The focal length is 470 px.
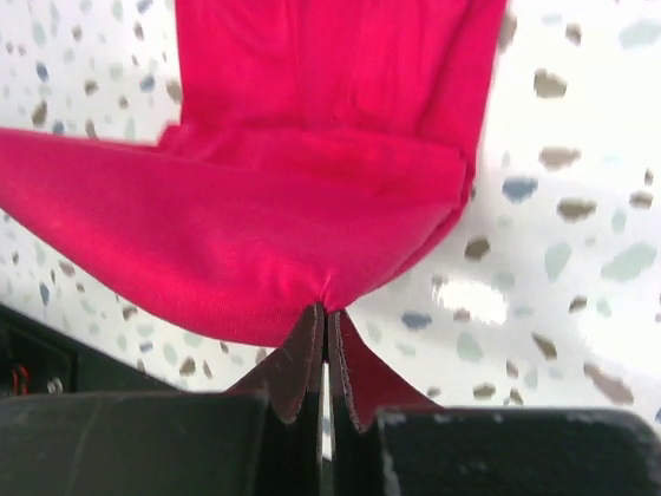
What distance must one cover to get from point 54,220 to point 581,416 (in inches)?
7.80

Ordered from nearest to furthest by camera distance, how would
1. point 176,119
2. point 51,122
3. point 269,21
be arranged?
point 269,21
point 176,119
point 51,122

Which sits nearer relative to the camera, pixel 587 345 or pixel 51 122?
pixel 587 345

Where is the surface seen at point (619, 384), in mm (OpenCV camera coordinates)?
(164, 77, 259)

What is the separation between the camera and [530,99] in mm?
260

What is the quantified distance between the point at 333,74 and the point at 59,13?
265 mm

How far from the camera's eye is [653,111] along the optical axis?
0.782ft

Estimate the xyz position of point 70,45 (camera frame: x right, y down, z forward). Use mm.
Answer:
(-218, -169, 389)

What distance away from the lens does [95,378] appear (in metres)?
0.42

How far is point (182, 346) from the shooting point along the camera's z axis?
1.252ft

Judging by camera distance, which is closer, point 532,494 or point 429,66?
point 532,494

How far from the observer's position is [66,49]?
39.1cm

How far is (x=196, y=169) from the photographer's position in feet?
0.75

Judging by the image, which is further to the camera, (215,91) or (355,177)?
(215,91)

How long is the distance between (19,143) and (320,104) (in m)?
0.17

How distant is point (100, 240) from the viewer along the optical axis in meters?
0.18

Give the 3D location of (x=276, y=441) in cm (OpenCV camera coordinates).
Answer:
(-0.5, 1.8, 4.2)

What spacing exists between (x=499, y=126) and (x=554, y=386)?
0.16 m

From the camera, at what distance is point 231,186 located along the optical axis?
224 millimetres

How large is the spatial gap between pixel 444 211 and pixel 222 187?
12.0 cm

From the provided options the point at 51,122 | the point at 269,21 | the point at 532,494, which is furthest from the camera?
the point at 51,122

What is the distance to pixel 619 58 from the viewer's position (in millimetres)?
242

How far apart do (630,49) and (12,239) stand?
52.0cm
